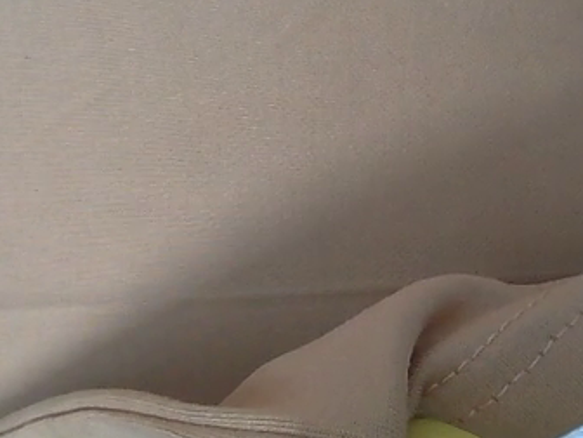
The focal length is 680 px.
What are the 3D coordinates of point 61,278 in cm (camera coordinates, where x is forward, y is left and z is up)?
(17.8, 5.6, -1.5)

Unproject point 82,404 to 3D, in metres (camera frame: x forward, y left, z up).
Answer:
(0.159, 0.046, -0.041)

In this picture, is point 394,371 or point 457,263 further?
point 457,263

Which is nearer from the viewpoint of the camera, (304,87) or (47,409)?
(304,87)

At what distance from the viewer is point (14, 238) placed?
0.181m

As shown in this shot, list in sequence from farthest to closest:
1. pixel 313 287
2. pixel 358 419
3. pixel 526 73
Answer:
pixel 313 287 > pixel 526 73 > pixel 358 419

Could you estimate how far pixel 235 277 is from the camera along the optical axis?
16.0cm

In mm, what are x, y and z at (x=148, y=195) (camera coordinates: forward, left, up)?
(163, 33, 6)

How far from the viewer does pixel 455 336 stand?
10.8 cm

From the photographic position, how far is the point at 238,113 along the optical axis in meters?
0.151

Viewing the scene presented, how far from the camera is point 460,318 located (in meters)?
0.113

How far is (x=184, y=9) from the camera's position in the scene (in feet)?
0.495

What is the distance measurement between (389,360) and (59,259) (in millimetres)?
109

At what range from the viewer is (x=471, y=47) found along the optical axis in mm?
130

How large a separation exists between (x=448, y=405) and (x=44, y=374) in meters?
0.123

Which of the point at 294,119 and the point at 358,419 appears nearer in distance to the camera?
the point at 358,419

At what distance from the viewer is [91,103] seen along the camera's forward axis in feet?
0.540

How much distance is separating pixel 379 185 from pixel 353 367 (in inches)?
2.23

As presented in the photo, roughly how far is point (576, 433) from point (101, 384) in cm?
11.8

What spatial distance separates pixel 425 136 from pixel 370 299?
3.8 centimetres

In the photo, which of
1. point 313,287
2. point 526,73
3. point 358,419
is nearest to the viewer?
point 358,419

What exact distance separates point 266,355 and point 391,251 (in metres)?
0.041

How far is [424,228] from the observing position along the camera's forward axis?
141 millimetres
